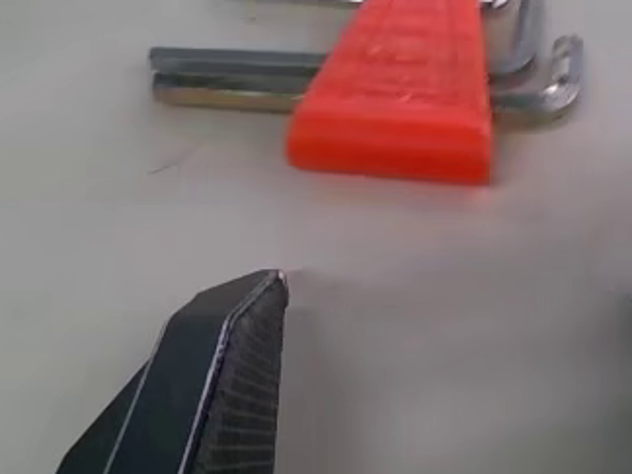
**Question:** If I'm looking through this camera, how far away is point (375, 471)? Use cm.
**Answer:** 9.2 centimetres

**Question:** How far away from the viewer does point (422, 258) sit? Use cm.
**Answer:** 10.9 centimetres

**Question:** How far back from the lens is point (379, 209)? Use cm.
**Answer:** 11.4 centimetres

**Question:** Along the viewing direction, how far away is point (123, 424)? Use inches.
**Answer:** 2.6 inches

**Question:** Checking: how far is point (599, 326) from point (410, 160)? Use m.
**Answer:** 0.034 metres

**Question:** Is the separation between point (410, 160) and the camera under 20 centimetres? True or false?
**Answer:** true

